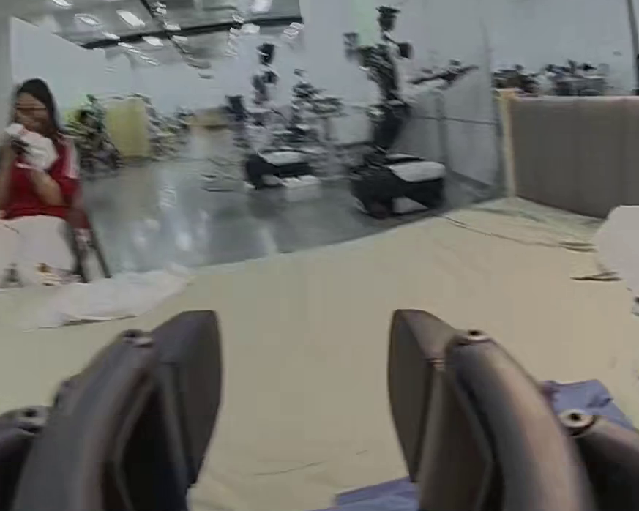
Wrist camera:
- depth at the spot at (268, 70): 399 cm
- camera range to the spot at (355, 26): 568 cm
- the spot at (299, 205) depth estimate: 366 cm
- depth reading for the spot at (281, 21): 691 cm
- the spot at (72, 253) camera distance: 137 cm
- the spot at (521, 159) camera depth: 131 cm
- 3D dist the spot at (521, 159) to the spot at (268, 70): 337 cm
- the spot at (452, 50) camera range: 309 cm
